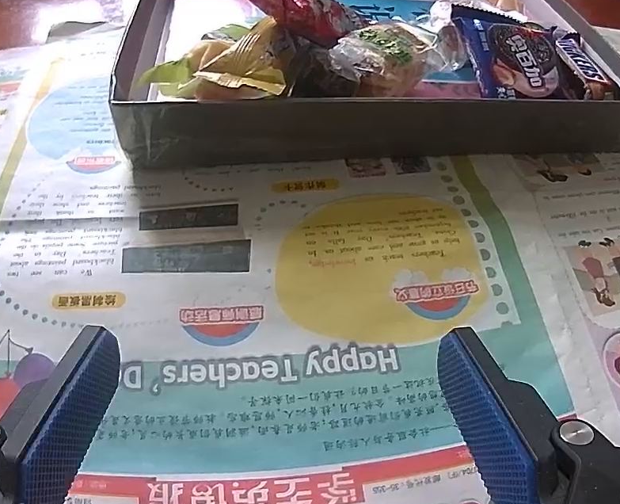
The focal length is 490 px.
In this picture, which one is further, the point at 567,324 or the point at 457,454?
the point at 567,324

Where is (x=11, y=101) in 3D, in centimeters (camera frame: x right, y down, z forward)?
(-19.0, -9.3, 26.0)

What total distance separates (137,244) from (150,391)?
0.218ft

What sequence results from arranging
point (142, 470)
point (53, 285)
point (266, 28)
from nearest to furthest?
1. point (142, 470)
2. point (53, 285)
3. point (266, 28)

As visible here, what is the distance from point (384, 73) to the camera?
0.227m

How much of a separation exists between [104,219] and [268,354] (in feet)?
0.321

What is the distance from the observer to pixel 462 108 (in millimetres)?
214

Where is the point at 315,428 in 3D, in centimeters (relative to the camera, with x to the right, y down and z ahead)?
(0.2, 6.1, 16.1)

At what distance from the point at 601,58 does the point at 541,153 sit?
0.105m

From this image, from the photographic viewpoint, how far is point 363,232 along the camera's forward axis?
0.691 ft

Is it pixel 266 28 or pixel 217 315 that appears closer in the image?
pixel 217 315

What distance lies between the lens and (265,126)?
0.212 metres

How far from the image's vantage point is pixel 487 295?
0.194 meters

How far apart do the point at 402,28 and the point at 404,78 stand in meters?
0.040

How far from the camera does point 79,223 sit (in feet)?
0.669

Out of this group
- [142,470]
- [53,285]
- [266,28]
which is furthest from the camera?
[266,28]

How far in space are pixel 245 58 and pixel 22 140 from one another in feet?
0.454

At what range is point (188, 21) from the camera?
0.971ft

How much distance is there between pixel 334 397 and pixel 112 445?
0.079 meters

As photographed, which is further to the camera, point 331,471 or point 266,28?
point 266,28

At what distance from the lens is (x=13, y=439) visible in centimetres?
6.8

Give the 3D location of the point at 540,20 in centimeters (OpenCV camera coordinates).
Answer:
(19.1, -18.2, 33.4)

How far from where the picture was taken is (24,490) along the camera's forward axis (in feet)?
0.201
